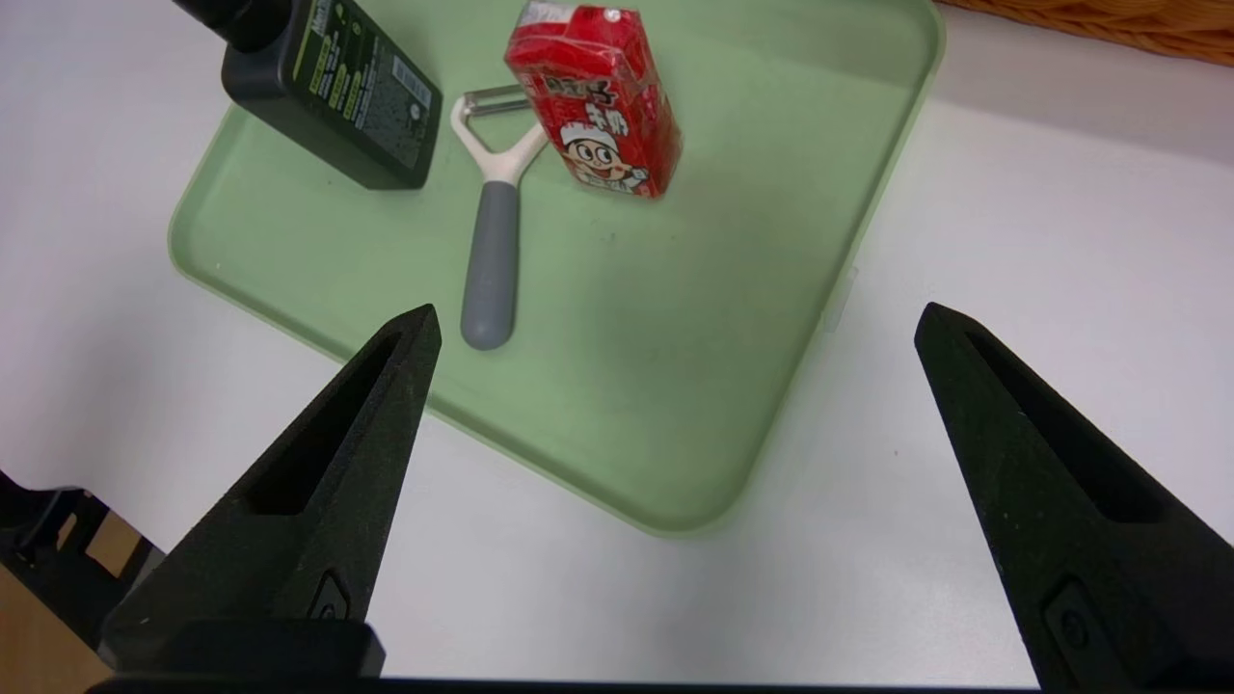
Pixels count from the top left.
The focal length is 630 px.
the grey handle aperture needed: 2.3 centimetres.
d(the red drink carton @ (580, 61), the grey handle @ (495, 239)): 10.6 centimetres.
the grey handle overall length: 8.6 centimetres.
distance camera to the red drink carton: 22.4 centimetres.
